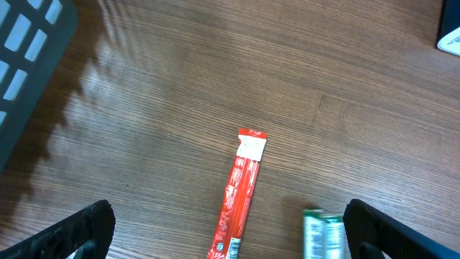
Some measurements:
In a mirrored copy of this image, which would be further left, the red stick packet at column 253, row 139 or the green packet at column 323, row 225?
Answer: the green packet
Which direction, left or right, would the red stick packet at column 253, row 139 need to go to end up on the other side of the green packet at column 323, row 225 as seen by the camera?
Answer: right
